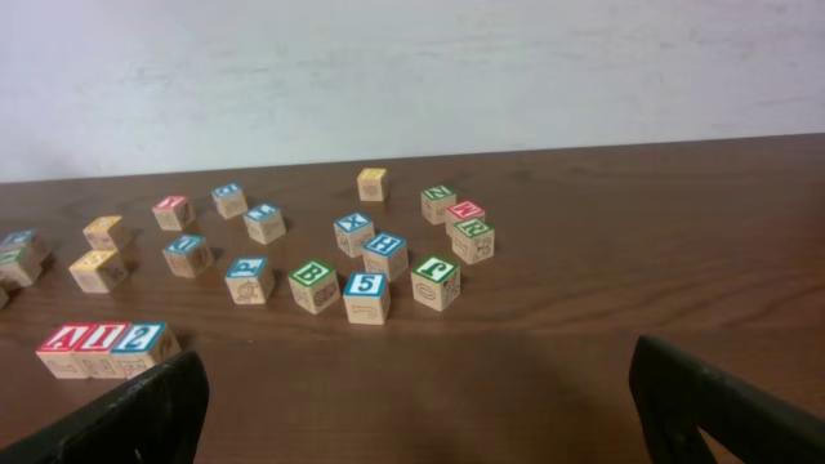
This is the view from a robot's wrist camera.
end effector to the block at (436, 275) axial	0.220 m
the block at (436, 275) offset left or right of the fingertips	right by 0.021 m
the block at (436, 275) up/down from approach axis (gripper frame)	down by 0.102 m
